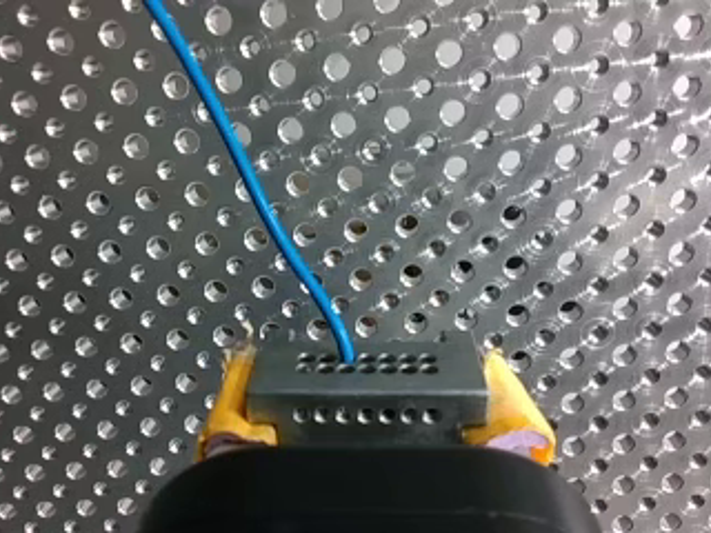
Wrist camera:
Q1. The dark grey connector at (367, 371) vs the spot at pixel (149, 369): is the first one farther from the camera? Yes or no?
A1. No

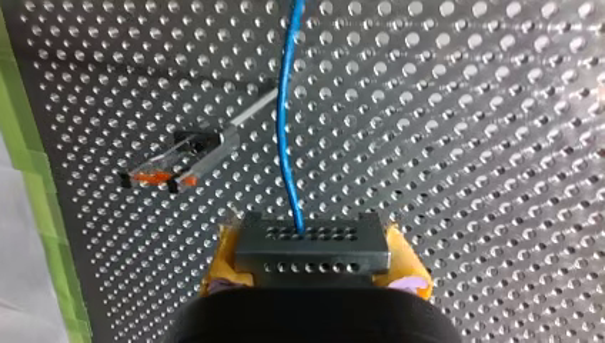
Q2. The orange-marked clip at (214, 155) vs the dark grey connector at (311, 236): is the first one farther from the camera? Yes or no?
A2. Yes

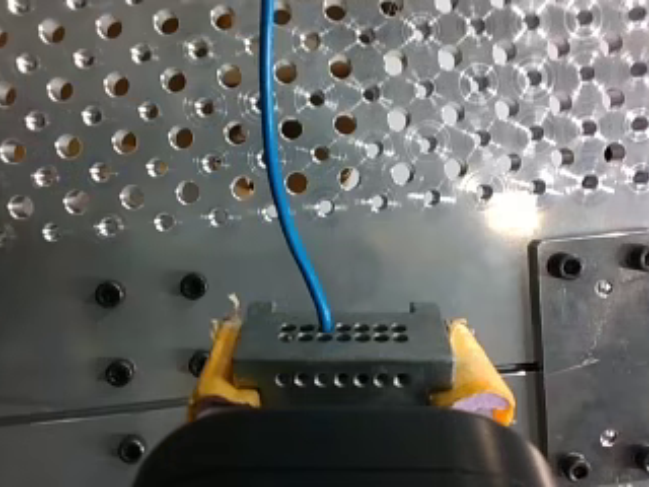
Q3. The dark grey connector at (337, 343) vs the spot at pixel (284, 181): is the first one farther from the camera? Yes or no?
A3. No

